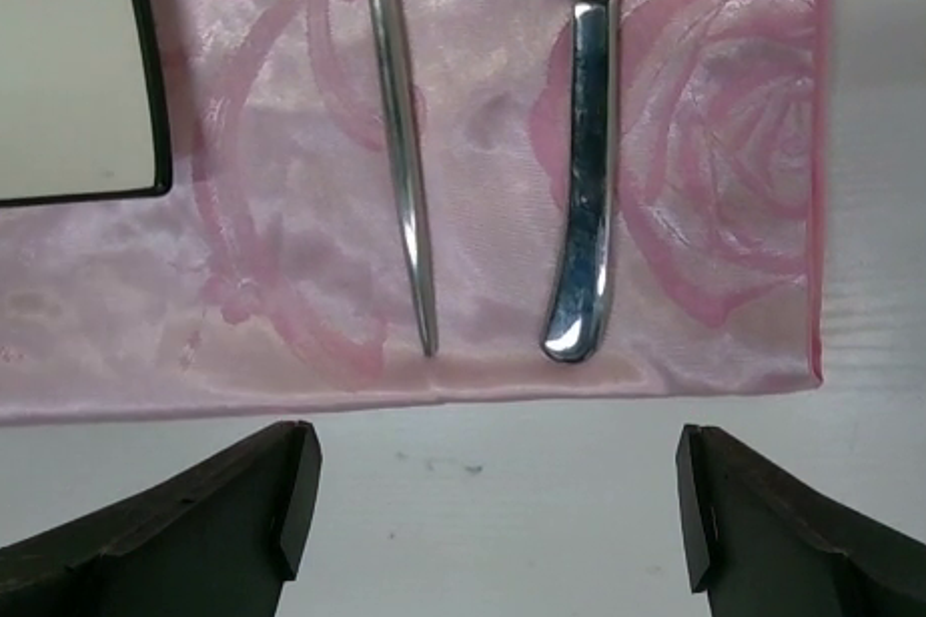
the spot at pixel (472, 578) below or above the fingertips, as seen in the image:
below
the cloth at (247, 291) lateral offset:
left by 8.3 cm
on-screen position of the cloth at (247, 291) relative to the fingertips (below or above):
above
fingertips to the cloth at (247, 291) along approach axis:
9.0 cm
